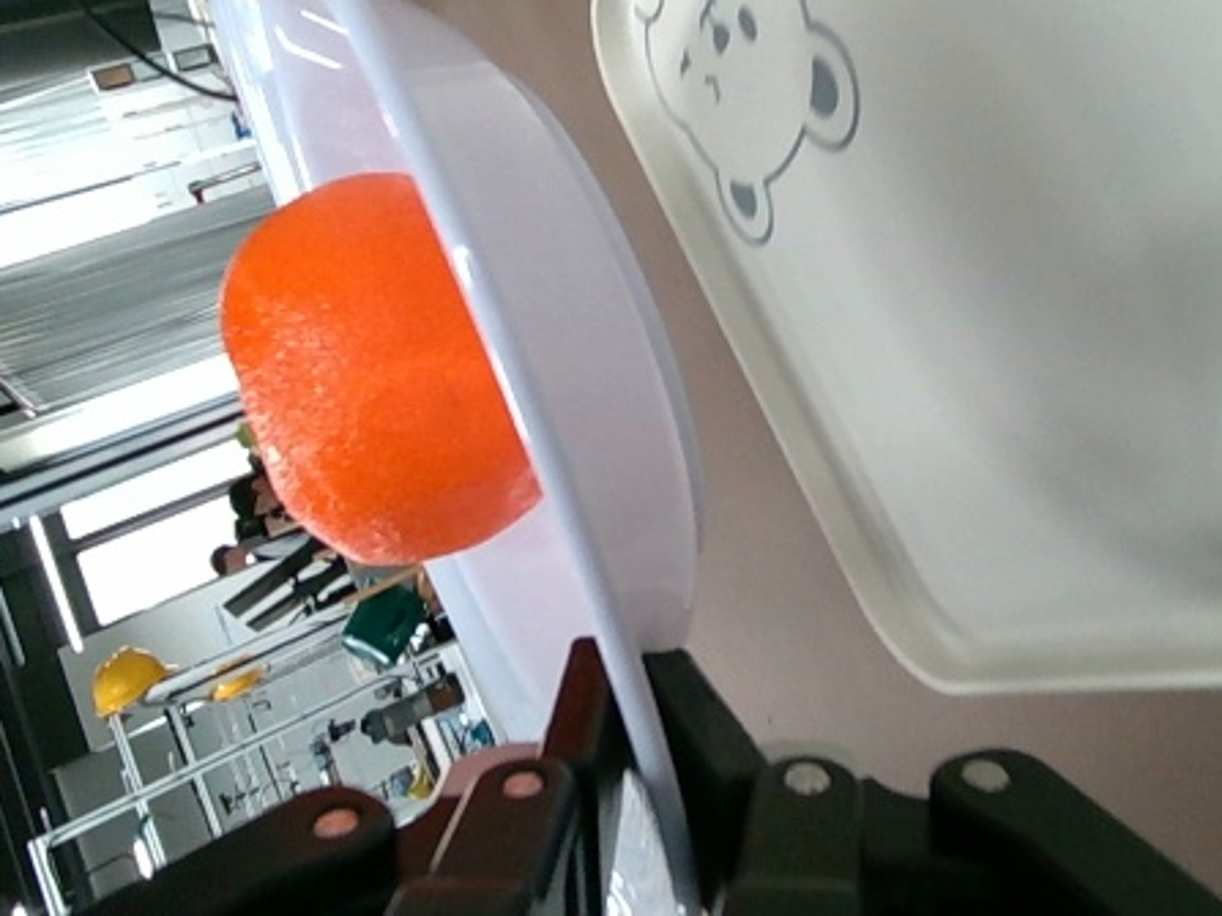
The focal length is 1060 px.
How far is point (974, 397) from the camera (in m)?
0.281
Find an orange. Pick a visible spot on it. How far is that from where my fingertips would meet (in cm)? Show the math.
Where the fingertips would meet: pixel (647, 693), depth ≈ 16.4 cm
Orange: pixel (373, 400), depth ≈ 17.4 cm
Ahead = object depth - fingertip depth = 17.4 - 16.4 = 1.0 cm
Right of the fingertips ≈ -4.6 cm
Down from the fingertips ≈ -4.4 cm
Straight-line distance = √(ahead² + right² + down²) = √(1.0² + (-4.6)² + (-4.4)²) = 6.4 cm
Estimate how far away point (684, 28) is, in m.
0.352
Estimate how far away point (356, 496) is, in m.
0.179
